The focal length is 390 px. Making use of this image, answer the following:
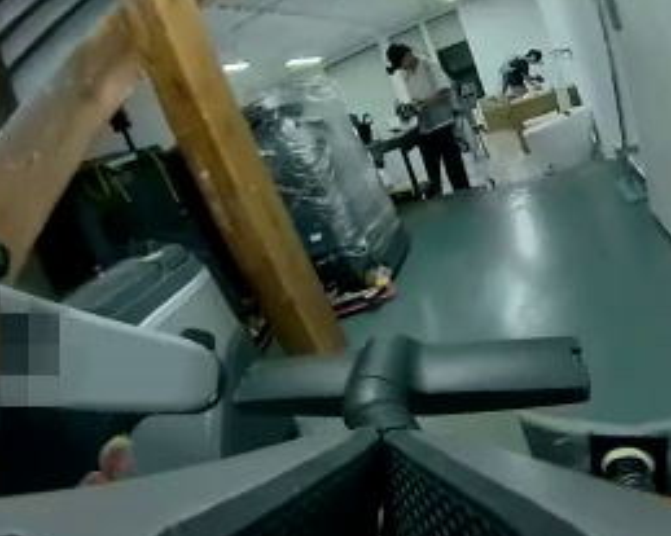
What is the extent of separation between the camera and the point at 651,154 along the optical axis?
47.64 inches

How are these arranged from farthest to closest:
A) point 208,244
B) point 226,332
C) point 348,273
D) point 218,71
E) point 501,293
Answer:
point 348,273 > point 208,244 > point 501,293 > point 218,71 > point 226,332

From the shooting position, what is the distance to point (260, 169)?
117.3 centimetres

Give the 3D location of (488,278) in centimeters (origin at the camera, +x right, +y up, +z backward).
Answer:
(68.2, -5.4, -166.2)

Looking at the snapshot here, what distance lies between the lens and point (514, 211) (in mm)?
2271

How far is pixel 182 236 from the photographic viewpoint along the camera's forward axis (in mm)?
1575

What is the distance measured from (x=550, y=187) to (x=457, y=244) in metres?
0.88

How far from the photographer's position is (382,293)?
6.019 ft

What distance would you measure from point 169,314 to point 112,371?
784mm

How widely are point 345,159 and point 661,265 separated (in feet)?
4.67

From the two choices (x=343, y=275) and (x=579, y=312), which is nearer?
(x=579, y=312)

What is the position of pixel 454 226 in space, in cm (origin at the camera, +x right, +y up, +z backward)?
(78.2, 26.8, -246.8)

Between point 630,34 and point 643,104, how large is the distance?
27.7 cm

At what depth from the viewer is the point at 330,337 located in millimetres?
1337

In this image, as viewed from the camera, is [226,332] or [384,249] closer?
[226,332]

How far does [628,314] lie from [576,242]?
64.6cm

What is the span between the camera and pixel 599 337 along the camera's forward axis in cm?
101.8

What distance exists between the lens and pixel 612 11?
1.05 meters

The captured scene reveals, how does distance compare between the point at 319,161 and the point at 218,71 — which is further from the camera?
the point at 319,161

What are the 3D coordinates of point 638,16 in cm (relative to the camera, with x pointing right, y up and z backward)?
(93.4, 78.0, -84.9)

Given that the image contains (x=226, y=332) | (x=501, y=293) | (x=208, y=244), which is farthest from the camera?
(x=208, y=244)

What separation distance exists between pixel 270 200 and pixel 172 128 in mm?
369

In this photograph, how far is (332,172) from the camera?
1.72 metres
